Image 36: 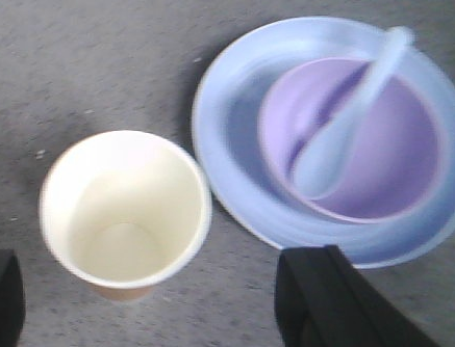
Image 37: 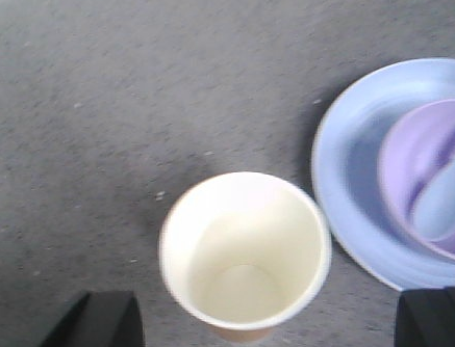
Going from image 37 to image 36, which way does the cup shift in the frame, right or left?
left
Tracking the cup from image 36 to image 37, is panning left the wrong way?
yes
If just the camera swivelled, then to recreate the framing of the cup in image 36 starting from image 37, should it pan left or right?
right
